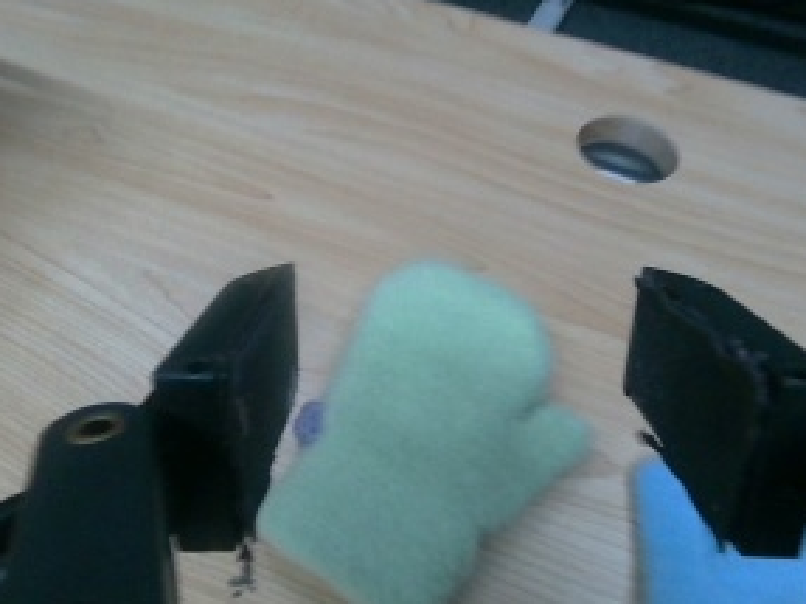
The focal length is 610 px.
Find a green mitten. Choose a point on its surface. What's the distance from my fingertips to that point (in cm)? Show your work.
Where the fingertips would meet: at (451, 318), depth ≈ 11.2 cm
Green mitten: at (447, 442), depth ≈ 18.5 cm
Ahead = object depth − fingertip depth = 18.5 − 11.2 = 7.3 cm
Right of the fingertips ≈ 0.5 cm
Down from the fingertips ≈ 4.2 cm
Total distance = √(ahead² + right² + down²) = √(7.3² + 0.5² + 4.2²) = 8.4 cm
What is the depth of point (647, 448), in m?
0.207
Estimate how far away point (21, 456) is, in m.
0.196
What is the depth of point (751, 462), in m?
0.069
